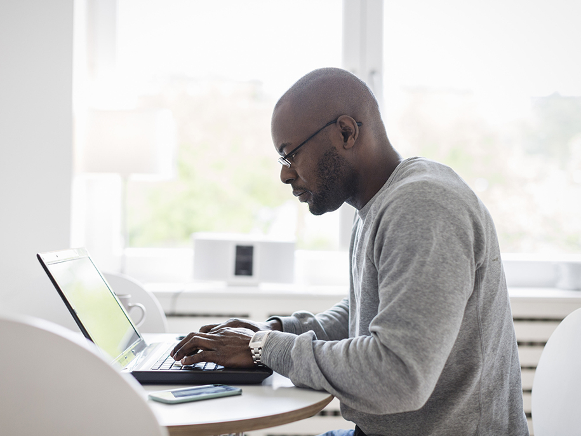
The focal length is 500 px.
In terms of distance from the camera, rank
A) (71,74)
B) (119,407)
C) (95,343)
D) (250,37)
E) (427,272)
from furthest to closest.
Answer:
(250,37), (71,74), (95,343), (427,272), (119,407)

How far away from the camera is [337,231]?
253 cm

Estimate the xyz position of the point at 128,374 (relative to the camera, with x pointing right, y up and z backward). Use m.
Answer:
(-0.30, -0.29, -0.94)

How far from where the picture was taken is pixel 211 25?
8.05 ft

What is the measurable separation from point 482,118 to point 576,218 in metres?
0.71

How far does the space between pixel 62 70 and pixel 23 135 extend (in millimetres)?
309

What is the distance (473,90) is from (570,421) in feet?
6.06

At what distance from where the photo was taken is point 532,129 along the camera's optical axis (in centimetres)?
257

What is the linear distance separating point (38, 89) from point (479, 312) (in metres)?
1.90

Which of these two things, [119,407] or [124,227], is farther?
[124,227]

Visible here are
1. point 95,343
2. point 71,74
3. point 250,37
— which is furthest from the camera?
point 250,37

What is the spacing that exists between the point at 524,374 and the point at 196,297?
1421 millimetres

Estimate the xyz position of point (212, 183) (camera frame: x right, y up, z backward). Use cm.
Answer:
(-39, 17, -248)

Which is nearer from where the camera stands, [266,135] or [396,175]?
[396,175]

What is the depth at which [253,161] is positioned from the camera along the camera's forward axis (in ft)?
8.15

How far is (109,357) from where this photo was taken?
982 mm

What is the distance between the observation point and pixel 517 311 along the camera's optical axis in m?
2.15

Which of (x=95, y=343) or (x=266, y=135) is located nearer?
(x=95, y=343)

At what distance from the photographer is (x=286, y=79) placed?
2.49 metres

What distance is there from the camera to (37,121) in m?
2.04

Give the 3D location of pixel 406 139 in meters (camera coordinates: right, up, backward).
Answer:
(0.58, 0.39, -2.53)

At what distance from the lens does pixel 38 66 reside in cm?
204

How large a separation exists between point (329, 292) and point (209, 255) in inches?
21.0
